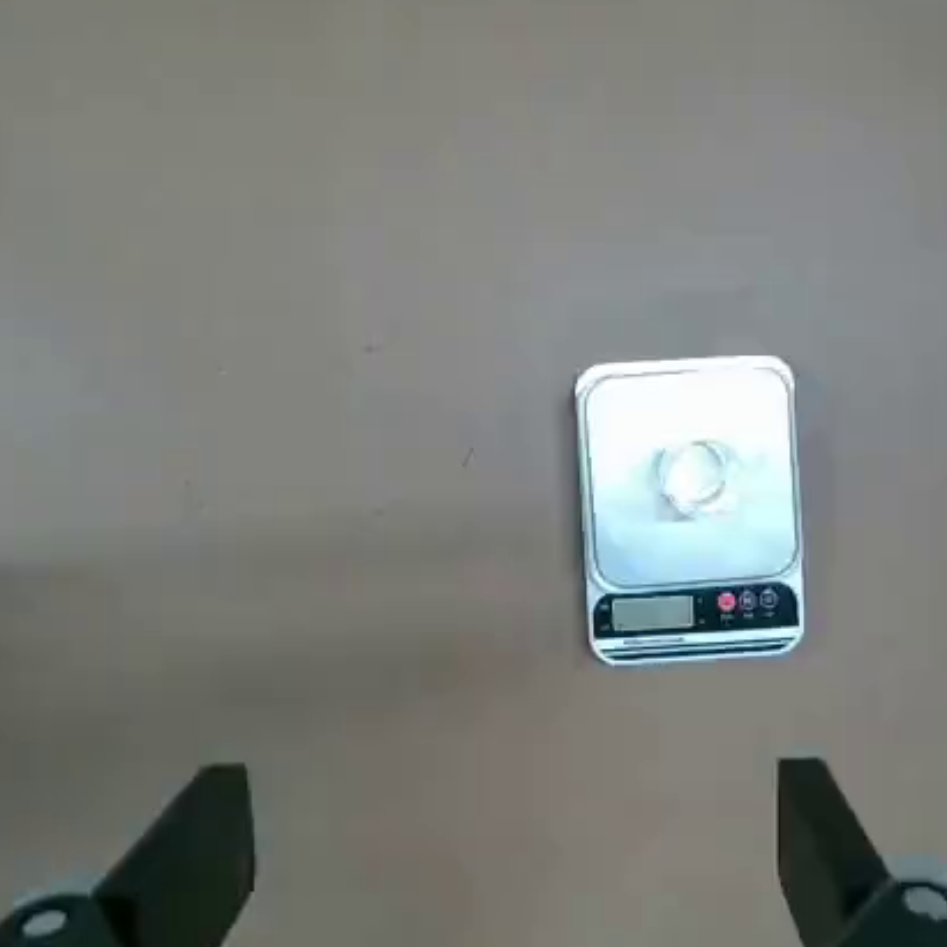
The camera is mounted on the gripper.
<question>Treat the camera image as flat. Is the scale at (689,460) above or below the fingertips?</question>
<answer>Above.</answer>
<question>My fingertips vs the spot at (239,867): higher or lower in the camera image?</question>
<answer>Higher.</answer>
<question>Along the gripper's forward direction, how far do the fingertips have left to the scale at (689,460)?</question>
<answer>0.437 metres.</answer>
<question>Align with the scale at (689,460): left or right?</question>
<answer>Right.</answer>
